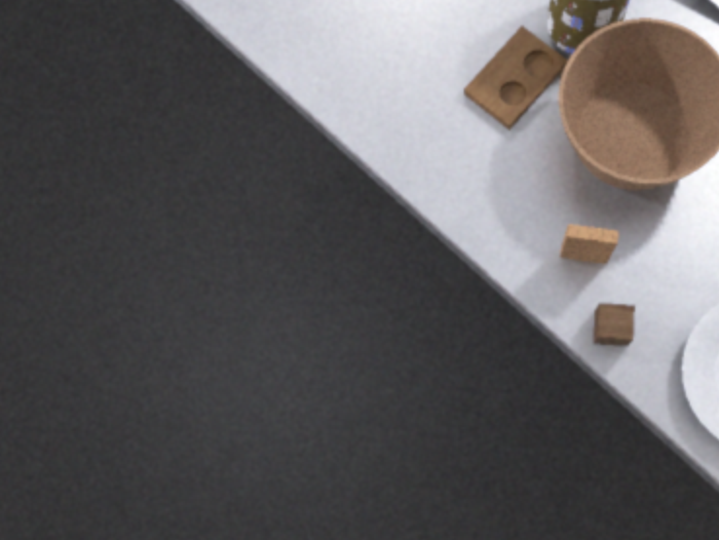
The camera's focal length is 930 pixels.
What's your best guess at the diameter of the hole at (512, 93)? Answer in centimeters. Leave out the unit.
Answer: 2.6
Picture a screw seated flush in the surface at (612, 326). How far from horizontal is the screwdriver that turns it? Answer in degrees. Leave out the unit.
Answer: 89
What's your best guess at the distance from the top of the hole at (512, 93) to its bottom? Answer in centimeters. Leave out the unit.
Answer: 0.8
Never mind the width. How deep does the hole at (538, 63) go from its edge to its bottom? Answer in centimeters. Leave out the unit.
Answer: 0.7
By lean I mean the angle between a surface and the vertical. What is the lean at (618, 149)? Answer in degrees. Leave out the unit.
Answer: 90
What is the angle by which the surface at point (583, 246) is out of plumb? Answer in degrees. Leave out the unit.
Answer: 2
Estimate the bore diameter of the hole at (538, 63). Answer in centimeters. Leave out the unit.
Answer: 3.0
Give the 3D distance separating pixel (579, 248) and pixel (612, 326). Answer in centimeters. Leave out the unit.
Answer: 7.7
